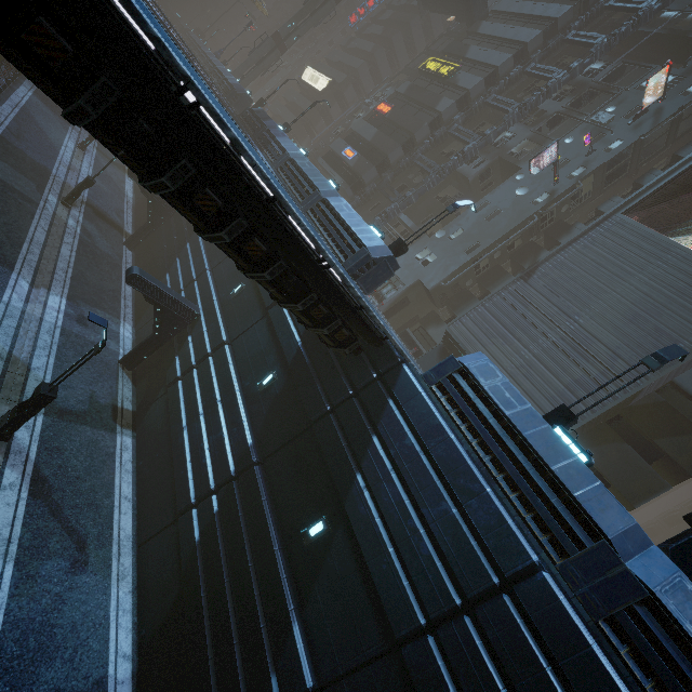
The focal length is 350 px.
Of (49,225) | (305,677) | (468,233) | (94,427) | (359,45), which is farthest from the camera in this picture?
(359,45)

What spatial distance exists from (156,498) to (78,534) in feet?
8.13

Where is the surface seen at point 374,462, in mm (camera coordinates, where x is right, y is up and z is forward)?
(806, -3270, 9734)

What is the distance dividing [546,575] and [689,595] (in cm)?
252

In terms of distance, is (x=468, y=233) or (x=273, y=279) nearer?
(x=273, y=279)

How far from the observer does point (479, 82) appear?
102 feet

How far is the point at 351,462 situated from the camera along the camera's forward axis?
33.1 ft

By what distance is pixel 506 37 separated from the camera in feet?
105

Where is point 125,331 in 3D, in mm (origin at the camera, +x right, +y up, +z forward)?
(-12470, 827, 19609)

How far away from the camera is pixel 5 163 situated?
1973 cm

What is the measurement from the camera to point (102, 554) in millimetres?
11672

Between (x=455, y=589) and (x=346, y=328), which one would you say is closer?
(x=455, y=589)

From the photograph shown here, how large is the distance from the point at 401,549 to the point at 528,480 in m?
3.51

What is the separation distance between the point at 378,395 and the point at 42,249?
19587 millimetres

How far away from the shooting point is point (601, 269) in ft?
66.2

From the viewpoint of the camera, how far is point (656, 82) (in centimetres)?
2608

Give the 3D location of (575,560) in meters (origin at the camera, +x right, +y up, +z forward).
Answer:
(4.79, -4.48, 7.22)

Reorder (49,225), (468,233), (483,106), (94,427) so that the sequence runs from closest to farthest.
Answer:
(94,427) < (49,225) < (468,233) < (483,106)

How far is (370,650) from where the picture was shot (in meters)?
8.00

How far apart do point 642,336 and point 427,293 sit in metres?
14.6

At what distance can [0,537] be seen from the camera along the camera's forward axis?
9.76 meters

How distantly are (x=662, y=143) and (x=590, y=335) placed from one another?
772 inches

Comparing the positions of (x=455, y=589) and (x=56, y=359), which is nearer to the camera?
(x=455, y=589)
